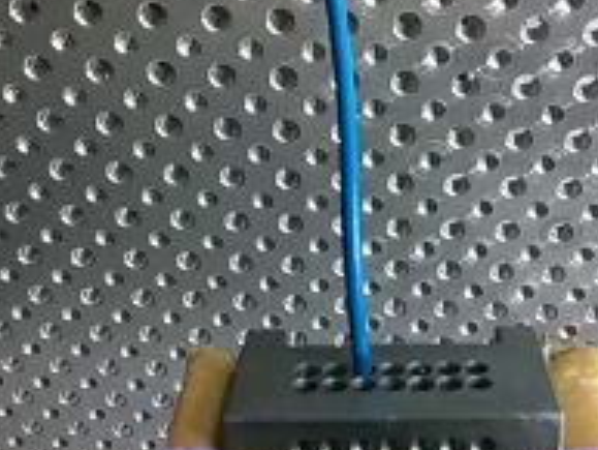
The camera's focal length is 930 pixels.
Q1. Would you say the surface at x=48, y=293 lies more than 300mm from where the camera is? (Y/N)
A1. Y

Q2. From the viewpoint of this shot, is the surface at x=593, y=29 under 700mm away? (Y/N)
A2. Y

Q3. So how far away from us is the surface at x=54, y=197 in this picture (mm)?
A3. 348mm, roughly.

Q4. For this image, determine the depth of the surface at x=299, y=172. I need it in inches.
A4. It's about 13.1in away.

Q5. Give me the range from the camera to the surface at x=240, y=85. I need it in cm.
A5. The surface at x=240, y=85 sits about 31.3cm away.

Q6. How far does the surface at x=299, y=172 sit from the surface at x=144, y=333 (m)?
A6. 0.105m

